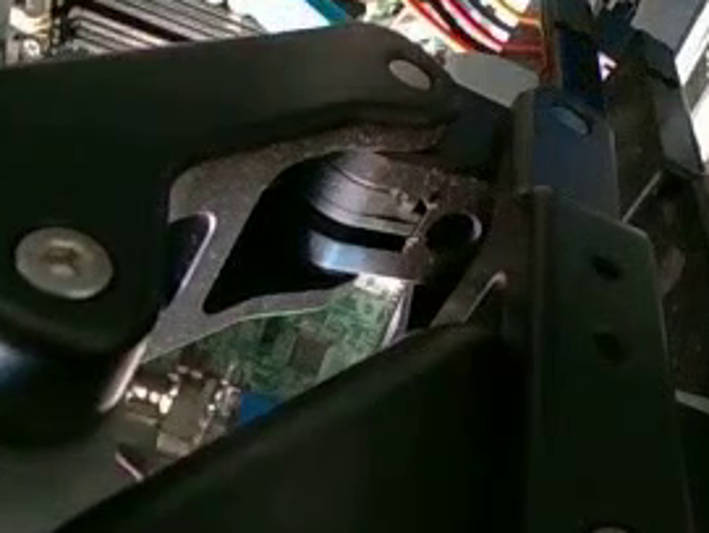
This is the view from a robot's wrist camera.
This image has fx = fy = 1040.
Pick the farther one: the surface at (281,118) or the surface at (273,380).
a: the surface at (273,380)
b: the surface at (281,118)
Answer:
a
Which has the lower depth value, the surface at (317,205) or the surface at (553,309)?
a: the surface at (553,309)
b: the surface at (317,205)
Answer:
a
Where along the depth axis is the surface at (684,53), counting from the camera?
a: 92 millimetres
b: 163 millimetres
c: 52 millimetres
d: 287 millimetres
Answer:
b
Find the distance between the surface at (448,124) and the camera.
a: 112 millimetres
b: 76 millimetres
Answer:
a
